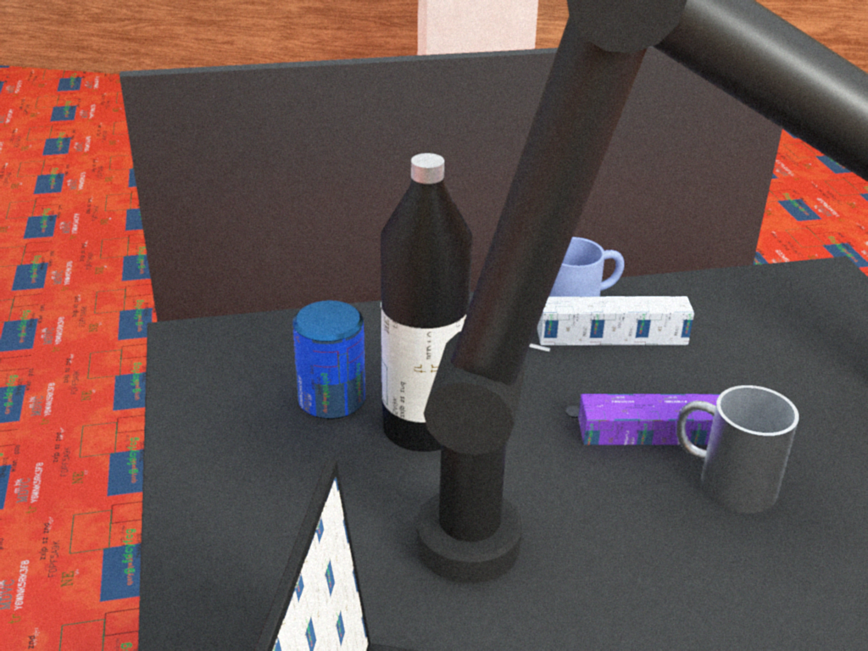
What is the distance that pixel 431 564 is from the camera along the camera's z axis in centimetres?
95.8

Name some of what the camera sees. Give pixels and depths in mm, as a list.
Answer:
- mug (741,453): 1001 mm
- can (330,358): 1097 mm

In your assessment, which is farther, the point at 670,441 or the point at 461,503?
the point at 670,441

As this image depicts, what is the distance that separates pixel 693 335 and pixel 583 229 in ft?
1.30

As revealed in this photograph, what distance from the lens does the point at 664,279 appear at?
140.0cm

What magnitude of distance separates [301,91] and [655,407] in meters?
0.65

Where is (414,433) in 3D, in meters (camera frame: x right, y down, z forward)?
(-0.021, 0.111, 1.092)

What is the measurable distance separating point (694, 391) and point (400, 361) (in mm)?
364

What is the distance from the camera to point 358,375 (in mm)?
1132

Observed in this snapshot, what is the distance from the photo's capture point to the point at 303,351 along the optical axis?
3.617 feet

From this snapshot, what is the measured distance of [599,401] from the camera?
3.694 feet

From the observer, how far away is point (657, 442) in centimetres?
111.8

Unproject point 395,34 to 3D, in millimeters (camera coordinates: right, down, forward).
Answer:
(-135, -1018, 3707)

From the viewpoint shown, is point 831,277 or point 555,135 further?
point 831,277

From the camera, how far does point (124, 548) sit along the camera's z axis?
197.2cm

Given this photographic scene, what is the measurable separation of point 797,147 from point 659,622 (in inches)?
114.46

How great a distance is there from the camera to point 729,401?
3.432ft

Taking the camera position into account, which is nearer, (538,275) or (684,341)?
(538,275)
